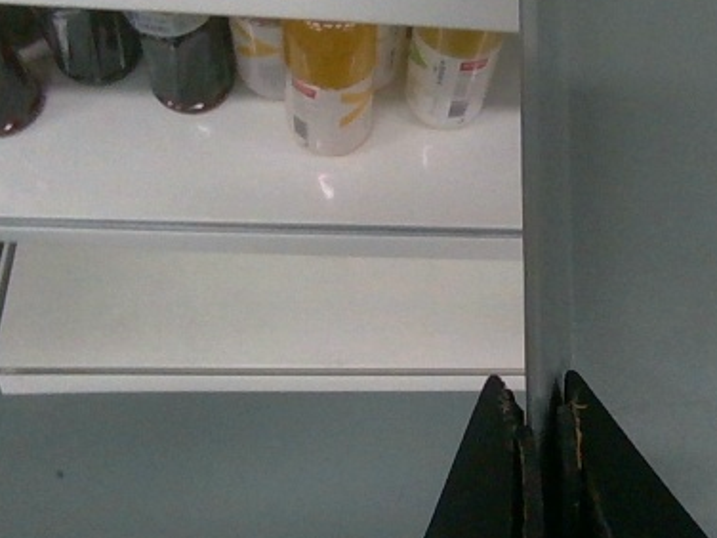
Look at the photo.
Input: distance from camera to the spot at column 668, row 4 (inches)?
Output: 4.6 inches
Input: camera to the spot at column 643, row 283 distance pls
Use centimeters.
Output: 10.5 centimeters
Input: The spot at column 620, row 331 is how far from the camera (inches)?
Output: 4.2 inches
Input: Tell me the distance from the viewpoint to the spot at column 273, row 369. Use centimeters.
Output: 80.4 centimeters
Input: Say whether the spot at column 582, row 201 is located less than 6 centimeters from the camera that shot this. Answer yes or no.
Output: No
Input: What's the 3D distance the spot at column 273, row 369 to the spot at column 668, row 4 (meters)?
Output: 0.715 meters
